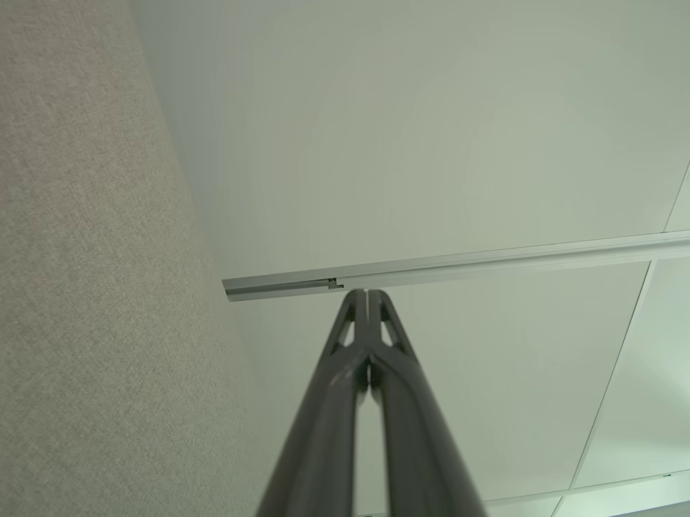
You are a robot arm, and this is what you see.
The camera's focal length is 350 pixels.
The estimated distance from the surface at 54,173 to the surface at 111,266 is 7cm.
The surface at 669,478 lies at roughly 124cm from the camera.
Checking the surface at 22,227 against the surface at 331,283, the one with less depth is the surface at 22,227.
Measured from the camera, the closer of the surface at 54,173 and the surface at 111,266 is the surface at 54,173.
